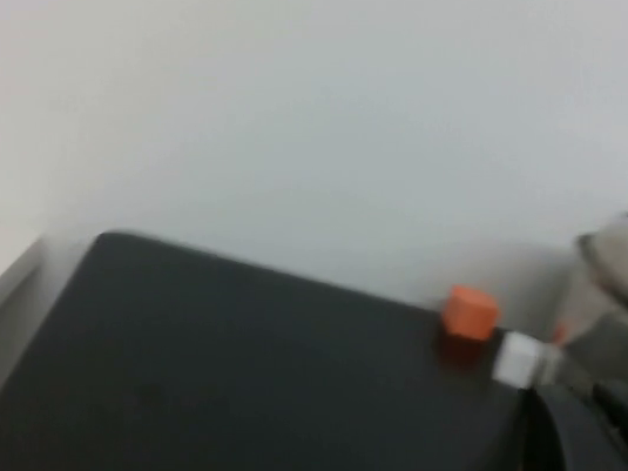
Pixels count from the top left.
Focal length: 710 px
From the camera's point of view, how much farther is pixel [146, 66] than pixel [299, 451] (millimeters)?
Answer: About 198 mm.
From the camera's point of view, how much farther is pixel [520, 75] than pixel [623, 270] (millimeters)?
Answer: About 112 mm.
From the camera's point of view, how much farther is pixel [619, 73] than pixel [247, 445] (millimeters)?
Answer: About 208 mm.
